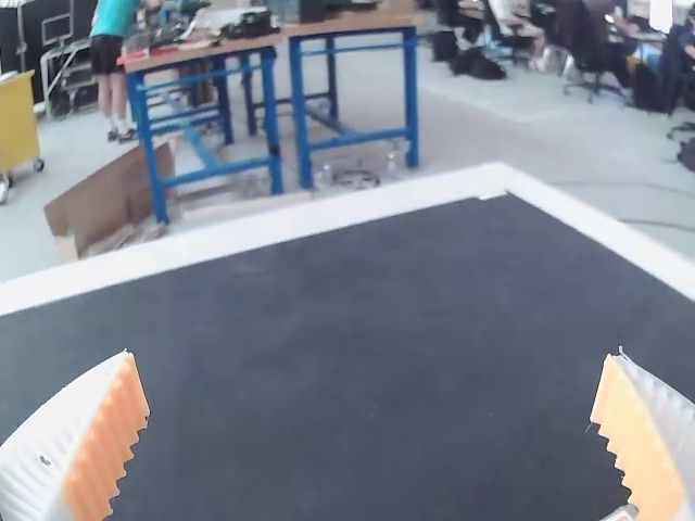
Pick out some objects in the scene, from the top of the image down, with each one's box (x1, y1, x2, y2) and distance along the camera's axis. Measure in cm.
- black office chair: [556, 0, 623, 103]; 476.4 cm
- black office chair: [482, 0, 534, 66]; 542.6 cm
- blue workbench: [243, 12, 419, 189]; 277.7 cm
- black office chair: [657, 25, 695, 139]; 410.1 cm
- black bag: [432, 31, 458, 62]; 598.2 cm
- blue workbench: [125, 35, 283, 223]; 437.3 cm
- black bag: [448, 47, 483, 75]; 550.2 cm
- black bag: [469, 56, 507, 80]; 525.1 cm
- black bag: [632, 63, 665, 112]; 442.2 cm
- yellow cart: [0, 71, 45, 204]; 363.7 cm
- clear plastic bottle: [387, 151, 397, 175]; 314.1 cm
- clear plastic bottle: [314, 163, 333, 190]; 296.0 cm

